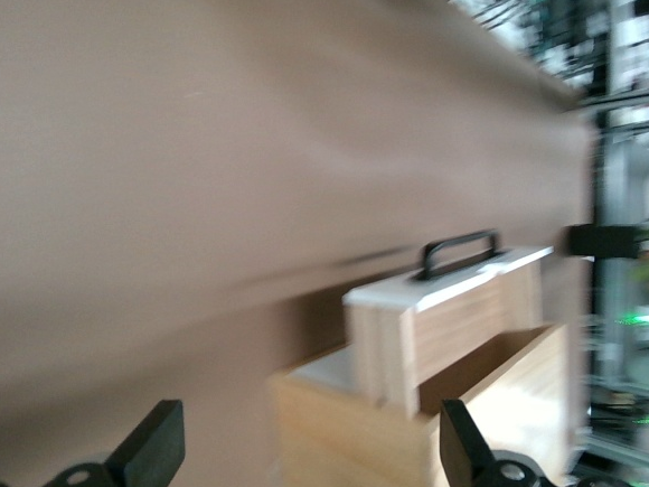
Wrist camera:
Of the two, the spot at (520, 290) and the spot at (538, 410), which is closest to the camera?
=> spot at (538, 410)
the spot at (454, 275) or the spot at (449, 35) nearer to camera
=> spot at (454, 275)
Report the depth value at the spot at (444, 183). Measure in inches. Number only.
=> 29.3
Estimate the camera's range to the spot at (177, 198). Measure in inches. Number only.
=> 15.6
The spot at (344, 354) — depth in inches? Number only.
=> 21.6
How much distance lies between the spot at (344, 354) and the spot at (538, 410), point to point in inches? Number only.
=> 10.1
